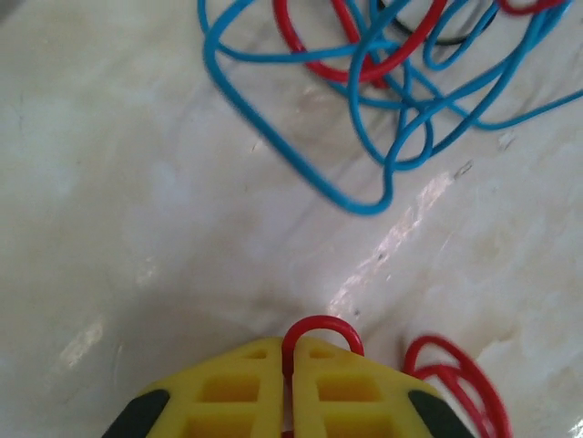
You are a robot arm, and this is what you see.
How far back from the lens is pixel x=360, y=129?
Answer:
92 millimeters.
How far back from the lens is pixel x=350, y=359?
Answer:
76 millimeters.
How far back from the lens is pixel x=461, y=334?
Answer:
103 millimeters.
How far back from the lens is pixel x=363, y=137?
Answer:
92 millimeters.
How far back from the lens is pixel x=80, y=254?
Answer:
83 millimeters.
